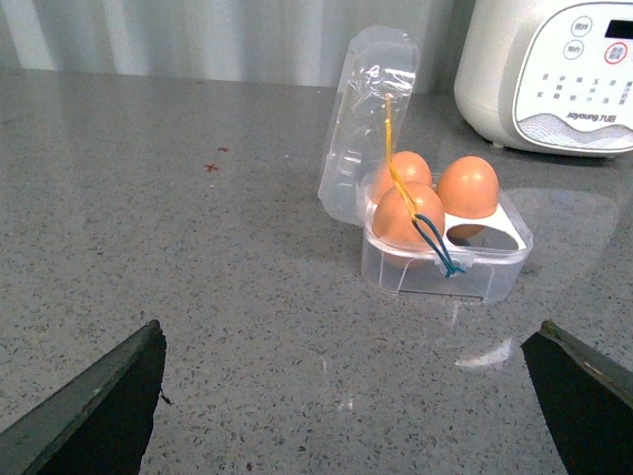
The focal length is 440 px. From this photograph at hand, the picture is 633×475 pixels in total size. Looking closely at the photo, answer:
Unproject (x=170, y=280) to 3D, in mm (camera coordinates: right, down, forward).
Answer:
(-89, 26, 269)

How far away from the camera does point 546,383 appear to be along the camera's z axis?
9.4 centimetres

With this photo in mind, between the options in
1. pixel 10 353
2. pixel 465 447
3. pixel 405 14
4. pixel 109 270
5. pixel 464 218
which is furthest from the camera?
pixel 405 14

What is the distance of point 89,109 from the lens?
549mm

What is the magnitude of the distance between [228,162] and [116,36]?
1.376ft

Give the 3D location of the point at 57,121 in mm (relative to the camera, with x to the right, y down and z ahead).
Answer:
(-298, -133, 501)

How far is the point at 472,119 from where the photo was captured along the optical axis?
511mm

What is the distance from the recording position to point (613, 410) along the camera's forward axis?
0.253 feet

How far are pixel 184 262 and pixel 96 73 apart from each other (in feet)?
1.891

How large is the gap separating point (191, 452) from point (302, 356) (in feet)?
0.227

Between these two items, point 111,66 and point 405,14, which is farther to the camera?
point 111,66

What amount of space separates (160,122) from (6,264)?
0.291 metres

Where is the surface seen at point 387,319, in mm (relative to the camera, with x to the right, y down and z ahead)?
(40, 46, 251)

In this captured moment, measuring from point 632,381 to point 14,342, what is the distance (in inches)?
9.94

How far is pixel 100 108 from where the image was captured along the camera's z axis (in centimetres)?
55.7

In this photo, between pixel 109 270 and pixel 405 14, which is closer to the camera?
pixel 109 270

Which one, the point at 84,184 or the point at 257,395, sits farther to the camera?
the point at 84,184

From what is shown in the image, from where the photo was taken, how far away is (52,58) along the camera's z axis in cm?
70.2

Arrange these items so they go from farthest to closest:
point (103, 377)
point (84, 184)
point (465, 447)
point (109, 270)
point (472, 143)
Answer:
point (472, 143) → point (84, 184) → point (109, 270) → point (465, 447) → point (103, 377)

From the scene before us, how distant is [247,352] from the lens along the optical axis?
223 millimetres

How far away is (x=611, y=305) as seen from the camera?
0.902 feet

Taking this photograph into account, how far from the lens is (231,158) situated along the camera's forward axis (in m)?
0.438

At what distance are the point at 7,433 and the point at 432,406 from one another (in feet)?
0.579
